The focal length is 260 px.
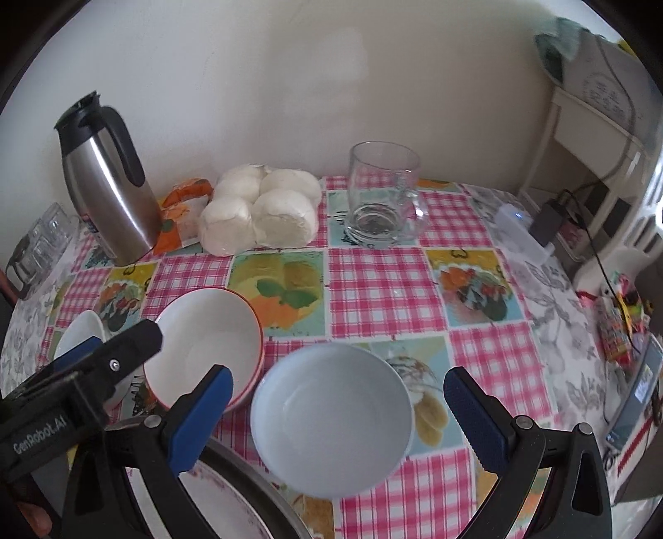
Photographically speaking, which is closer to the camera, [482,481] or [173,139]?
[482,481]

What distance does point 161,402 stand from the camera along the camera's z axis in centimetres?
14.8

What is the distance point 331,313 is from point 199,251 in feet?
0.687

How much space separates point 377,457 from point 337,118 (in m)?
0.466

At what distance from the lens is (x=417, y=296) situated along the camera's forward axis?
27.6 centimetres

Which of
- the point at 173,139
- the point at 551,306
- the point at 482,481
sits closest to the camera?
the point at 482,481

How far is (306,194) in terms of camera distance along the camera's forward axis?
11.33 inches

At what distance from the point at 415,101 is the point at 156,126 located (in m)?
0.473

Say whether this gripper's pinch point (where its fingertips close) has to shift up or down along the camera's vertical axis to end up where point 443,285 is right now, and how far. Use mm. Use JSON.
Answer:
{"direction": "up", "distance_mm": 45}

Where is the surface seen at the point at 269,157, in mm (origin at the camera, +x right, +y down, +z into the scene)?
(-123, -248, 412)

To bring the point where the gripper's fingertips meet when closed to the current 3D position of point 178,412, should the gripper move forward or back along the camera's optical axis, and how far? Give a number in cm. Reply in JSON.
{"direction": "back", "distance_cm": 6.1}

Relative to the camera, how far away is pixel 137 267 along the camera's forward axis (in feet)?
1.001

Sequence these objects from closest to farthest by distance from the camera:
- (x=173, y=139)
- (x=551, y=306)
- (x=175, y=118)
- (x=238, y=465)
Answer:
(x=238, y=465) → (x=551, y=306) → (x=175, y=118) → (x=173, y=139)

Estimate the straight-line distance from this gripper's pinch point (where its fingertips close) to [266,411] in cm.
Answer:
8.2

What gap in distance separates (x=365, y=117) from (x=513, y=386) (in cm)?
45.3

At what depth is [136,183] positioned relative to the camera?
0.732 ft

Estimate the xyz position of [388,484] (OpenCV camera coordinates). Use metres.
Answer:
(0.045, 0.165, 0.170)

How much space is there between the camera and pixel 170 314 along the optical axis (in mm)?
196

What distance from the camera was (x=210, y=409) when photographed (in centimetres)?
8.2

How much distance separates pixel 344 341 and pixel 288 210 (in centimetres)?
15.0

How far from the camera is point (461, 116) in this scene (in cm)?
34.6

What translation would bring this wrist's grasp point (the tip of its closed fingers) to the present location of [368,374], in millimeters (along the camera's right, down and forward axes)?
(23, 26, 57)

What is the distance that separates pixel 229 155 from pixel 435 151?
39.1 centimetres

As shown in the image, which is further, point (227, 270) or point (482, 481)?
point (227, 270)

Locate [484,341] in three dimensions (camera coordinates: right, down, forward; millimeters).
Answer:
(164, 54, 245)

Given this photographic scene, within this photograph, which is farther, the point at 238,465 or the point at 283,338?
the point at 283,338

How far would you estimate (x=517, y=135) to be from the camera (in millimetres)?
355
